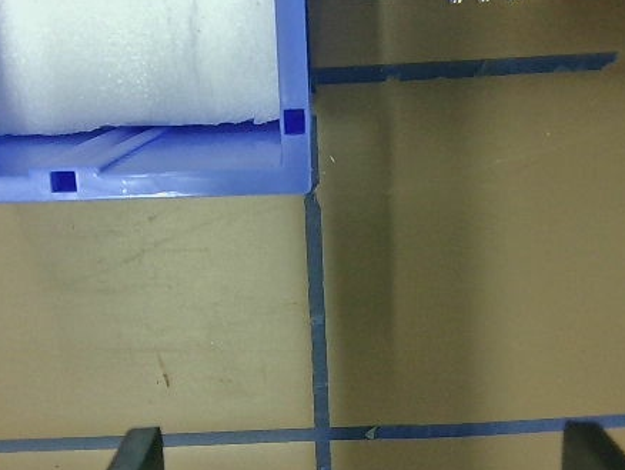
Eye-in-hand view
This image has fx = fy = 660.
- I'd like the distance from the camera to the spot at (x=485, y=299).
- 17.0in
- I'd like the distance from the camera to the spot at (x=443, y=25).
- 15.1in
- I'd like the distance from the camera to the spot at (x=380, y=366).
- 17.5in
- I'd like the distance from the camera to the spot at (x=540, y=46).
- 15.3in
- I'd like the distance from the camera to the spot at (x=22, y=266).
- 16.7in
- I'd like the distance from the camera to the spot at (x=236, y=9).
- 13.8in
